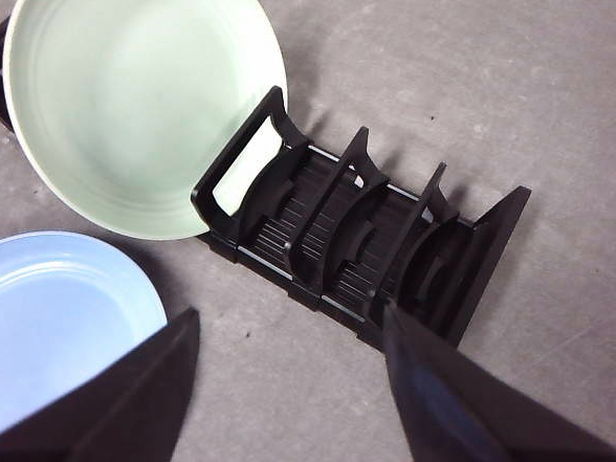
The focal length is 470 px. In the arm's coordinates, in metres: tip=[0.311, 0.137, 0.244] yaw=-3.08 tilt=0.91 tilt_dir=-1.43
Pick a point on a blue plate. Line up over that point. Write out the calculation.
Blue plate: pixel (46, 307)
Going straight down, the gripper lands at: (316, 423)
Error right in the picture: about -0.193 m
Error up in the picture: about 0.073 m
Picture right, in the arm's axes = (cos(yaw), sin(yaw)) = (cos(-3.08), sin(-3.08)) = (-0.998, -0.062)
Picture up, in the arm's axes = (-sin(yaw), cos(yaw)) = (0.062, -0.998)
Move = error right * picture right + error up * picture up = -0.193 * (-0.998, -0.062) + 0.073 * (0.062, -0.998) = (0.197, -0.061) m
Target = tip + move = (0.311, 0.137) + (0.197, -0.061) = (0.508, 0.076) m
Distance to move = sqrt(0.197^2 + (-0.061)^2) = 0.206 m
Lined up before the move (within 0.02 m)? 0.206 >= 0.02, so no
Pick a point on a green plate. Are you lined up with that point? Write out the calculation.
Green plate: pixel (139, 61)
Going straight down, the gripper lands at: (316, 423)
Error right in the picture: about -0.114 m
Error up in the picture: about 0.213 m
Picture right, in the arm's axes = (cos(yaw), sin(yaw)) = (cos(-3.08), sin(-3.08)) = (-0.998, -0.062)
Picture up, in the arm's axes = (-sin(yaw), cos(yaw)) = (0.062, -0.998)
Move = error right * picture right + error up * picture up = -0.114 * (-0.998, -0.062) + 0.213 * (0.062, -0.998) = (0.127, -0.206) m
Target = tip + move = (0.311, 0.137) + (0.127, -0.206) = (0.438, -0.069) m
Distance to move = sqrt(0.127^2 + (-0.206)^2) = 0.242 m
Lined up (within 0.02 m)? 0.242 >= 0.02, so no
